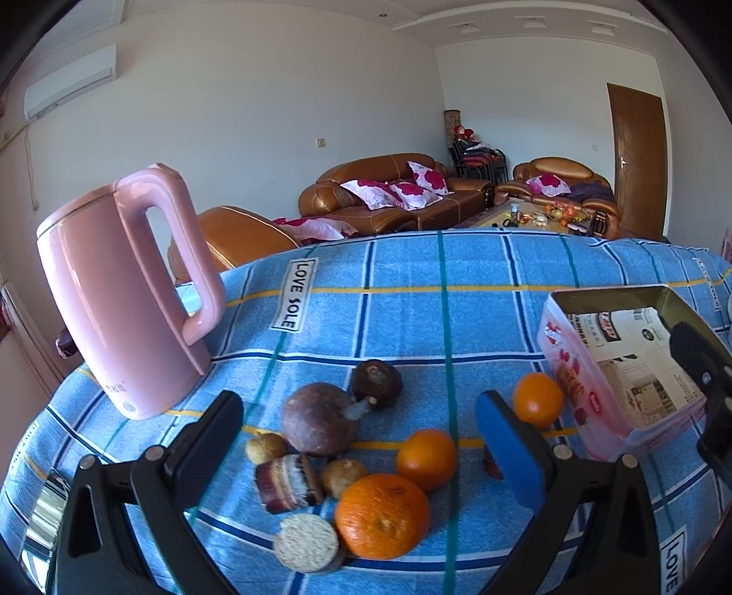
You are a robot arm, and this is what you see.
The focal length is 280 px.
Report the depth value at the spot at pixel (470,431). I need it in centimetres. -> Approximately 16.2 centimetres
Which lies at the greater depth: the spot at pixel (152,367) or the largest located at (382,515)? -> The spot at pixel (152,367)
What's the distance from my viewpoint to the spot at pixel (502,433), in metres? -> Approximately 0.079 metres
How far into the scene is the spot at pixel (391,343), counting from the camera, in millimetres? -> Approximately 247 millimetres
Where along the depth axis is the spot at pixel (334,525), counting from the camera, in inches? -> Approximately 4.4 inches
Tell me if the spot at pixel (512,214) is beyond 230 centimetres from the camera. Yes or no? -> No
